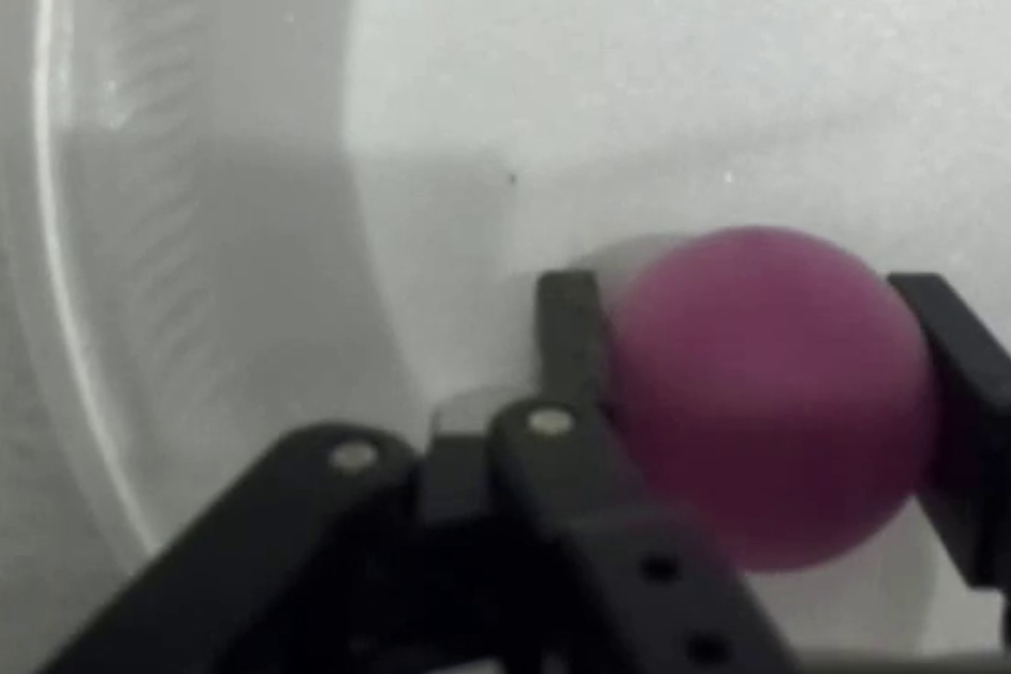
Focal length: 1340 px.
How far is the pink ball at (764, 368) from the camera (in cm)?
15.0
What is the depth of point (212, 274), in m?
0.163
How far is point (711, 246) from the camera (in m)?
0.157
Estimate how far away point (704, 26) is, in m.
0.175
